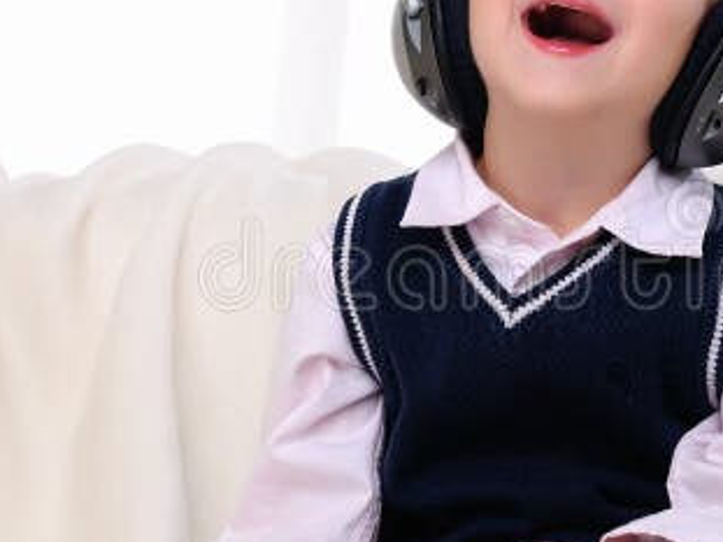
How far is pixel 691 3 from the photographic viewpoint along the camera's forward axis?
4.14ft

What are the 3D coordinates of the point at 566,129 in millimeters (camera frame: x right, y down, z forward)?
(139, -97, 1295)

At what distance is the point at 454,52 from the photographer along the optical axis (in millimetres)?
1293

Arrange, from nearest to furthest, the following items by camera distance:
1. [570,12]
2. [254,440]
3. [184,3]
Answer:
[570,12] → [254,440] → [184,3]

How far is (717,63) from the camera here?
4.00 ft

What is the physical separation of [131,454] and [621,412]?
40 centimetres

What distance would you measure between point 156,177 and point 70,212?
0.26 feet

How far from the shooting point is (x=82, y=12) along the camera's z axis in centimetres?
233

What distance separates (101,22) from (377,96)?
342 millimetres

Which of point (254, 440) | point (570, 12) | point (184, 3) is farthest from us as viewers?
point (184, 3)

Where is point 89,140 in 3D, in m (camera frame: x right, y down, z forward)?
(-0.33, -0.16, 2.34)

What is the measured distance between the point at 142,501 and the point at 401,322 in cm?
26

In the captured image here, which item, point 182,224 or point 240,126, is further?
point 240,126

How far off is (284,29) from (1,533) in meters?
0.95

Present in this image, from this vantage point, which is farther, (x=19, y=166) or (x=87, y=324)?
(x=19, y=166)

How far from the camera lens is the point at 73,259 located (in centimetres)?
155

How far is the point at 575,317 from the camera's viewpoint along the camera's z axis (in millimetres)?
1252

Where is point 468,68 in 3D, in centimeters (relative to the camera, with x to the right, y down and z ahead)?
(7, -14, 130)

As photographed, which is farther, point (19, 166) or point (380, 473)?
point (19, 166)

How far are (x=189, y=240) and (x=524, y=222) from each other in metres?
0.35

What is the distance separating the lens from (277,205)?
5.14 feet

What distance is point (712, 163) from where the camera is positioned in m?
1.26

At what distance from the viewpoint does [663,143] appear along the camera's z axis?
4.18 ft
